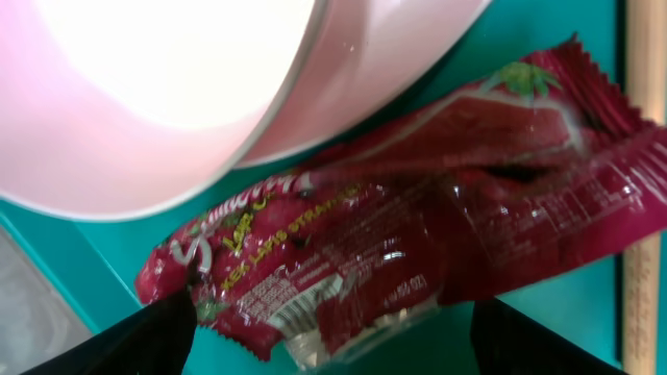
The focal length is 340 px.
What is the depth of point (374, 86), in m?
0.076
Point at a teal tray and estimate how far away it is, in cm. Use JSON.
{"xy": [89, 255], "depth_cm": 14.7}
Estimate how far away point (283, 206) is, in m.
0.093
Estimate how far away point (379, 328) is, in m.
0.102
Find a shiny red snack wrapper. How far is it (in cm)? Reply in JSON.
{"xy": [501, 188], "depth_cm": 7.7}
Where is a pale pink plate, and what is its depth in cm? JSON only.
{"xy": [386, 38], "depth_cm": 8.2}
